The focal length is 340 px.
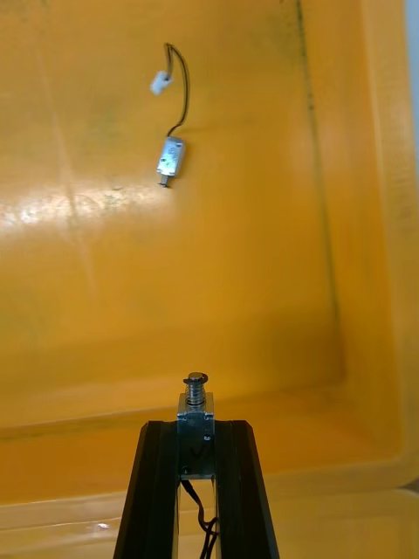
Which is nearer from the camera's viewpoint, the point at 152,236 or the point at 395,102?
the point at 395,102

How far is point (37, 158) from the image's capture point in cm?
21.0

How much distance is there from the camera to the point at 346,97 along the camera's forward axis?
6.13 inches

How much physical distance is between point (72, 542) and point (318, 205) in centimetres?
23.2

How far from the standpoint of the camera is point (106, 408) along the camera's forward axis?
237mm

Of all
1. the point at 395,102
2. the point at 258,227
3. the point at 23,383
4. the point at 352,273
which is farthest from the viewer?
the point at 23,383

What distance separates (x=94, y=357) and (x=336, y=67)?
0.715ft

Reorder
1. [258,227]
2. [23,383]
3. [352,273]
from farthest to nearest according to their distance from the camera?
[23,383], [258,227], [352,273]

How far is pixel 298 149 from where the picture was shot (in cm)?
20.1

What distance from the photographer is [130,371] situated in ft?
0.76

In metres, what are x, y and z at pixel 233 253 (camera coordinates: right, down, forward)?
(0.020, -0.011, 0.214)

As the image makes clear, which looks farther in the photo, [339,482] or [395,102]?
[339,482]

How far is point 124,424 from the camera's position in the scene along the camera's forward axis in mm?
230

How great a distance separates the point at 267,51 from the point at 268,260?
12.1 cm

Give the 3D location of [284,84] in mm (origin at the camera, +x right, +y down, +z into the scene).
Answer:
(48, -107, 196)

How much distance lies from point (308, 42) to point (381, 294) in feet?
0.47

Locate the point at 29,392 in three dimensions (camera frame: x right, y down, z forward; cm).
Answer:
(-12.1, 8.5, 23.9)

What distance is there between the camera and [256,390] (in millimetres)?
228

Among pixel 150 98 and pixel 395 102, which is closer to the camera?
pixel 395 102

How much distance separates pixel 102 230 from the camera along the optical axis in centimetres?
21.6

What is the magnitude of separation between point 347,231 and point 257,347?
0.09 metres

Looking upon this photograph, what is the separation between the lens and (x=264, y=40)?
19.3 centimetres

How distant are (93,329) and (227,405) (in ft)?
0.34
